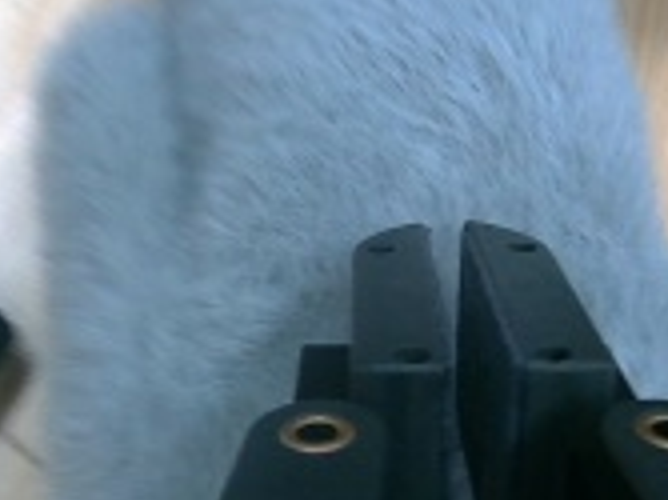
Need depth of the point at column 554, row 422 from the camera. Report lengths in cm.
8.3 centimetres
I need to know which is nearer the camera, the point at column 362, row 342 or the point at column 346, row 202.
The point at column 362, row 342
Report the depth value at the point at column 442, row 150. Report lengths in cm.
15.3 centimetres
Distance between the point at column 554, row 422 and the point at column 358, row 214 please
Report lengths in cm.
7.3 centimetres
